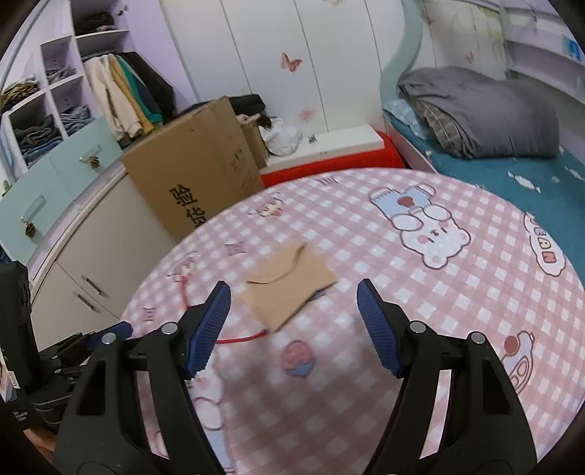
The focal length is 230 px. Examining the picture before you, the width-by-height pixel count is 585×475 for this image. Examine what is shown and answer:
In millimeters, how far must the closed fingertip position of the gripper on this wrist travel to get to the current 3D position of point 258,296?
83

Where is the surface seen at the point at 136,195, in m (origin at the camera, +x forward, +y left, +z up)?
(0.826, 0.701, 0.132)

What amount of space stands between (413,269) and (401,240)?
37 mm

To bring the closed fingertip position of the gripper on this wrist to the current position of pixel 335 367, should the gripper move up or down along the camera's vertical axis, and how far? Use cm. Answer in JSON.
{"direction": "down", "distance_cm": 6.7}

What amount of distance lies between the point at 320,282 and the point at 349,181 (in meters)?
0.163

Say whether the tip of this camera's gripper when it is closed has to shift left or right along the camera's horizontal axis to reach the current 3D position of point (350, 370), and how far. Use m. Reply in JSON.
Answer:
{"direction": "right", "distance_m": 0.039}

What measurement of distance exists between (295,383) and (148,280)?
248mm

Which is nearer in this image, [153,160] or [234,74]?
[153,160]

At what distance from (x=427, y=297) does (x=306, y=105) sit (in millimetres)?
1332

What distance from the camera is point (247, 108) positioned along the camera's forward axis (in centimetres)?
106.9

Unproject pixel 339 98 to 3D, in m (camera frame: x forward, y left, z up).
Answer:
(1.187, -0.277, 0.761)

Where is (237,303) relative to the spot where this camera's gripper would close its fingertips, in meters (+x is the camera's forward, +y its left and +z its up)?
(0.075, 0.055, -0.040)

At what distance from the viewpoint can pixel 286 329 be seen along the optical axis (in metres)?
0.173

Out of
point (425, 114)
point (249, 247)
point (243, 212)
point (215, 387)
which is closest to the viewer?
point (215, 387)

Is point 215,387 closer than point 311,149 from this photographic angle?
Yes

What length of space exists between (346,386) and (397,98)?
1.438 metres

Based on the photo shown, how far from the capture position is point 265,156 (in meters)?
1.182

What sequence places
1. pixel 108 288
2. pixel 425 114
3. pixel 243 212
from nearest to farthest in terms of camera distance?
pixel 243 212
pixel 108 288
pixel 425 114

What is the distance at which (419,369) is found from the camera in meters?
0.051

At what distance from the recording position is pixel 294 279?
0.201 metres

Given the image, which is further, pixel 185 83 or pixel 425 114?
pixel 185 83

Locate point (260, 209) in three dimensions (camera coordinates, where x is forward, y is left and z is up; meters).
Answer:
(0.312, 0.046, 0.021)

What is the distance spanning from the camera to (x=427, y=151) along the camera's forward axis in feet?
2.691

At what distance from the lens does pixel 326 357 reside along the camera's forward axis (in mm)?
145

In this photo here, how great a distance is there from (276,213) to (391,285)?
0.173m

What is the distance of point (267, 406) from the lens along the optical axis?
12.5 cm

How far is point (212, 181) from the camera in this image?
791mm
